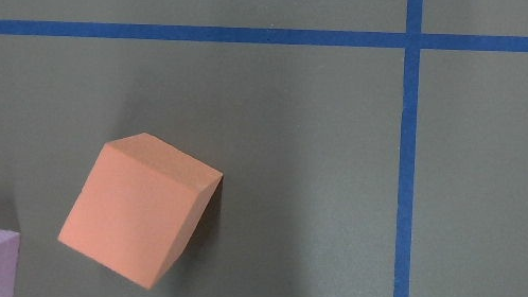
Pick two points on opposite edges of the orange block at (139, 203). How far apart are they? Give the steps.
Real size ≈ 8.0 cm
Opposite edges: (107, 267), (170, 146)
Apparent size = √((170 - 107)² + (267 - 146)²) = 136 px
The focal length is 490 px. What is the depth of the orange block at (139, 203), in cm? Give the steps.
Distance from the camera = focal length · real size / apparent size = 490 · 8.0 / 136 = 28.8 cm
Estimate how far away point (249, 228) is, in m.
0.33
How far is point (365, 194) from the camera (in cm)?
32.8
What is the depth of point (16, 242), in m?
0.34
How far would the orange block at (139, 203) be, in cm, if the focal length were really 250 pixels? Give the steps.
Distance from the camera = focal length · real size / apparent size = 250 · 8.0 / 136 = 14.7 cm
